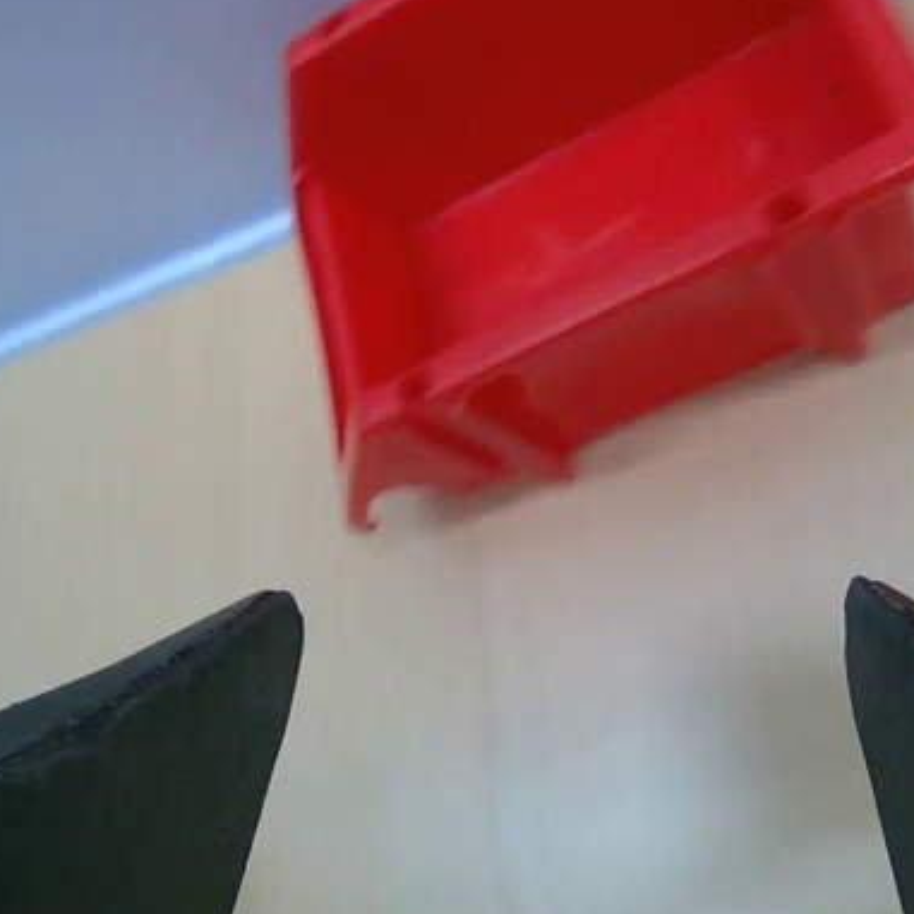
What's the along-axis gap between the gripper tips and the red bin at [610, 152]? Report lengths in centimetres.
approx. 19.1 cm

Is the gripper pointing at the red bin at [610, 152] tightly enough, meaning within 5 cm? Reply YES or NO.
YES

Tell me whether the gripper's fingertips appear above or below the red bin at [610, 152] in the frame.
below

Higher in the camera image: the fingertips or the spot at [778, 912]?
the fingertips

